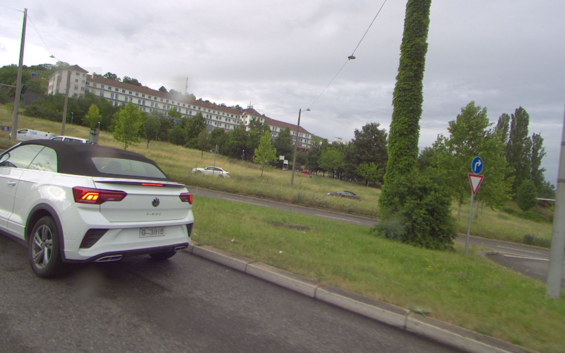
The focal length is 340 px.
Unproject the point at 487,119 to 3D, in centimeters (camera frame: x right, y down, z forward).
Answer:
(1783, -480, 2959)

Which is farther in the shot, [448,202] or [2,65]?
[2,65]

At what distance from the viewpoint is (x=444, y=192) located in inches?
499

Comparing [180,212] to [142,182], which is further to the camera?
[180,212]

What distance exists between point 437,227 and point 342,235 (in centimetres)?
409

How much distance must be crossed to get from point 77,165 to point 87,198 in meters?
0.62

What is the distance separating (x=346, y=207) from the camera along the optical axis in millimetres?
26455

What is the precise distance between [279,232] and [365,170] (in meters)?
67.6

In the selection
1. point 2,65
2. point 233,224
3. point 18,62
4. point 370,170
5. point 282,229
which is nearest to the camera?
point 233,224

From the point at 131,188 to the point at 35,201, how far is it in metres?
1.16

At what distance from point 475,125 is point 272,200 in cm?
1848

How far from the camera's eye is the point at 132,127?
49.5m

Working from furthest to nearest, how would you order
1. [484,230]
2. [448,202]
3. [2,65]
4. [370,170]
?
[370,170]
[484,230]
[2,65]
[448,202]

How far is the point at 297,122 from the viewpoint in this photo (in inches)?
1870

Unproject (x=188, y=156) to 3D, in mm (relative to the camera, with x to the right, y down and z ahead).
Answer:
(-19252, -3989, 69659)

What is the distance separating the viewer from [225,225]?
317 inches

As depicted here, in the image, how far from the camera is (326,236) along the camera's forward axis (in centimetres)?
948

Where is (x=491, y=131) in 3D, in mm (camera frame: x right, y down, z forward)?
(18364, -3782, 29869)

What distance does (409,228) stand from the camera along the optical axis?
1189 cm

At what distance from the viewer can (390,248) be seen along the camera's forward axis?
8.97 m

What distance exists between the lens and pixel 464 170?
91.2ft

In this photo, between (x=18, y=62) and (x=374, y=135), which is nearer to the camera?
(x=18, y=62)

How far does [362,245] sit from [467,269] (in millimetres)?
2352
